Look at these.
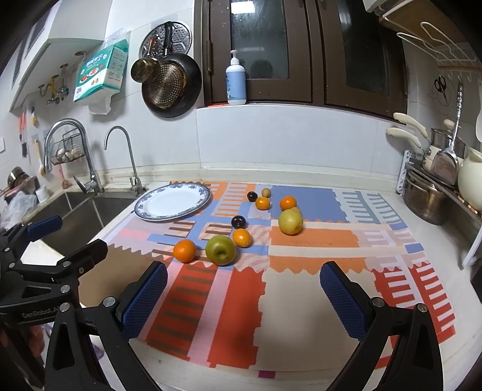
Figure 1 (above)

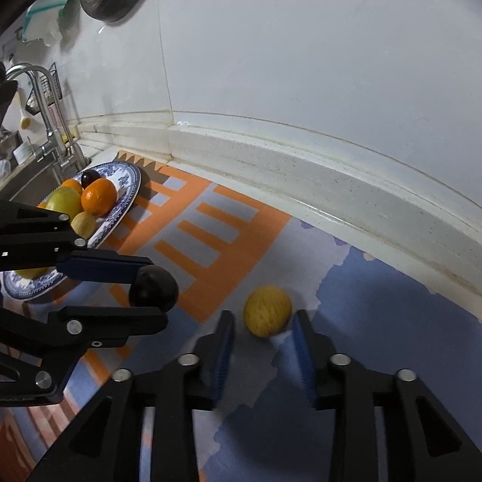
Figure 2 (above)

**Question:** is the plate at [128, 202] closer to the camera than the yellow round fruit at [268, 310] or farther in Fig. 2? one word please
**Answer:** farther

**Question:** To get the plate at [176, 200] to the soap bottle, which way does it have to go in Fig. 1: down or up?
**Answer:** up

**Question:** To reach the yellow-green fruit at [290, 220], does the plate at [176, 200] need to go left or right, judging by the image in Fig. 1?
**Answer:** right

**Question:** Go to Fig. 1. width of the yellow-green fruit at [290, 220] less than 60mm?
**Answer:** yes

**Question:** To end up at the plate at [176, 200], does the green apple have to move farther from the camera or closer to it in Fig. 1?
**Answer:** farther

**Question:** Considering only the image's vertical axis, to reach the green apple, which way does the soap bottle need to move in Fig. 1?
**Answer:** down

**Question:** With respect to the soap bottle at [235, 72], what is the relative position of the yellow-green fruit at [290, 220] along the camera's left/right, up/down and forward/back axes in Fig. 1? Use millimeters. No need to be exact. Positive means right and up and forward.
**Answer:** (113, -427, -106)

